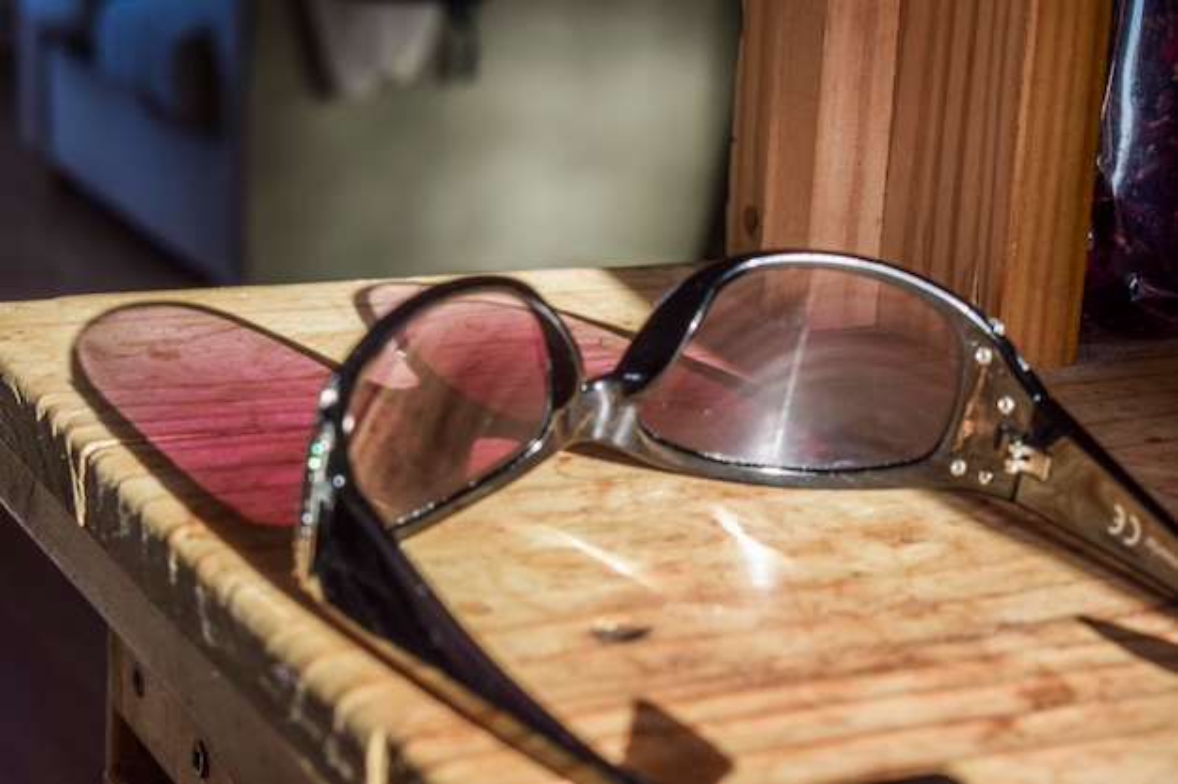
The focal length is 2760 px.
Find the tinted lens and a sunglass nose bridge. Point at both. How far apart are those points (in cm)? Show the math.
Tinted lens: at (810, 373), depth ≈ 52.7 cm
Sunglass nose bridge: at (603, 414), depth ≈ 50.5 cm
Offset in the image plane ≈ 4.0 cm
Depth offset = 52.7 - 50.5 = 2.2 cm
Straight-line distance = √(offset in the image plane² + depth offset²) = √(4.0² + 2.2²) = 4.6 cm
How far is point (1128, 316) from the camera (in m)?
0.617
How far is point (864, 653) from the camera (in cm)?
44.1
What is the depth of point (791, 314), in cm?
52.1
